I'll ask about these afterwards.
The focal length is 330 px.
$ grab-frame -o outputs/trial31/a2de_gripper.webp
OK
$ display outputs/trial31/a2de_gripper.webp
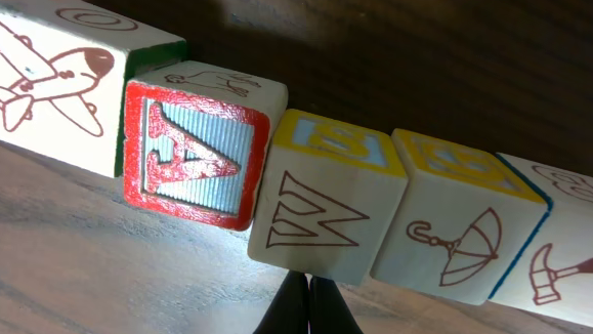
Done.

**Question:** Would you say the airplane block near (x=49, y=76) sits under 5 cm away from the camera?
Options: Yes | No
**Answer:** No

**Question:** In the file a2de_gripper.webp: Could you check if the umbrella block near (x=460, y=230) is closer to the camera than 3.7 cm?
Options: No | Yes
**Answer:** No

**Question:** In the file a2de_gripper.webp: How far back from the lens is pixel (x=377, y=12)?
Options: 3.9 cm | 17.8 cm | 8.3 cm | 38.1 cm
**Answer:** 8.3 cm

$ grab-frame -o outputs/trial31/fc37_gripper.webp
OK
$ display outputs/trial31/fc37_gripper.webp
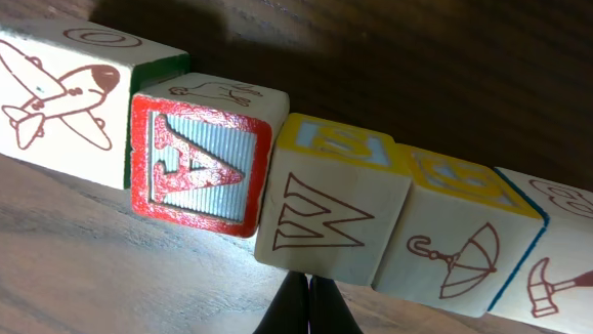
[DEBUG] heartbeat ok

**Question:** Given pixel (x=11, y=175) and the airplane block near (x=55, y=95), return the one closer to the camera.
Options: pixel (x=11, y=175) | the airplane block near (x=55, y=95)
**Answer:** the airplane block near (x=55, y=95)

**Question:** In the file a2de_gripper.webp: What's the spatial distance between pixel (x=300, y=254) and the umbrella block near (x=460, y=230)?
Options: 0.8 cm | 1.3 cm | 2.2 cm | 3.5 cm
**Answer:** 3.5 cm

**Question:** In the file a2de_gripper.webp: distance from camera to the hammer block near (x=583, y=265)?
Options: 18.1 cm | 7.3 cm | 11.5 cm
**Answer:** 7.3 cm

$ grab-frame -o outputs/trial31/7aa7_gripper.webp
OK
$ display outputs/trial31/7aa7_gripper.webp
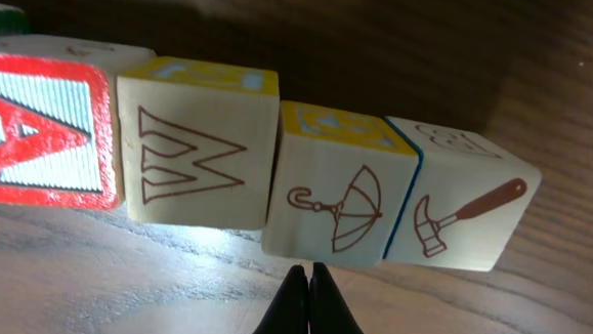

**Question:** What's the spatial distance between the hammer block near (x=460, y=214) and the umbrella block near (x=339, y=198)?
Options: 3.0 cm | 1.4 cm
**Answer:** 3.0 cm

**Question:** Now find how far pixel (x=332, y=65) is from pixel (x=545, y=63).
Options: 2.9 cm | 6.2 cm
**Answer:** 6.2 cm

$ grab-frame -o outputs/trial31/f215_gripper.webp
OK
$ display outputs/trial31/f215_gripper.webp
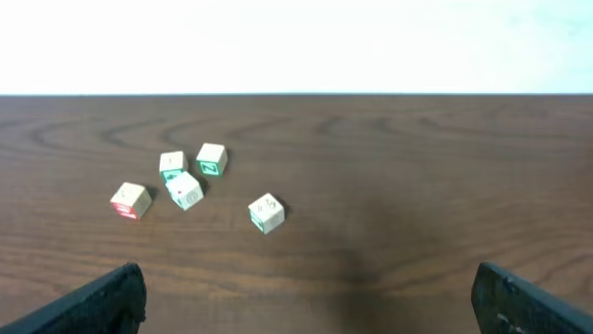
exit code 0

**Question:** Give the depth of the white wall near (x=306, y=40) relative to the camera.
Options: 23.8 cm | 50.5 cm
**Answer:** 50.5 cm

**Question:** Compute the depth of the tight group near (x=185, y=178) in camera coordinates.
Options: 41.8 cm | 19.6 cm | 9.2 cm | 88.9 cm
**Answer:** 41.8 cm

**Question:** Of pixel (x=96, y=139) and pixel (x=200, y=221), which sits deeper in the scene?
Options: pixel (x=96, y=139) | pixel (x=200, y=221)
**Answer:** pixel (x=96, y=139)

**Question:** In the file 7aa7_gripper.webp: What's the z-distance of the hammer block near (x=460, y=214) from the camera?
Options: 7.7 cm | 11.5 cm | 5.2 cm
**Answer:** 7.7 cm

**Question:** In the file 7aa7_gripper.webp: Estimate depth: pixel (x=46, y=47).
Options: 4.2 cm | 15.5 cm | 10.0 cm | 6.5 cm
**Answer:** 6.5 cm

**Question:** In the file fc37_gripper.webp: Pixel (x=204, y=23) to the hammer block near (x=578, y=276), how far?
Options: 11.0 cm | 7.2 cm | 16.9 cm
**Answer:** 11.0 cm

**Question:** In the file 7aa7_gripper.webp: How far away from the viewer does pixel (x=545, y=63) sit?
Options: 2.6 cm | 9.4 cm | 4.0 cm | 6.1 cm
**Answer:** 9.4 cm

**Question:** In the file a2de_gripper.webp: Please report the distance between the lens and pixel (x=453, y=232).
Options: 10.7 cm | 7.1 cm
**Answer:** 7.1 cm

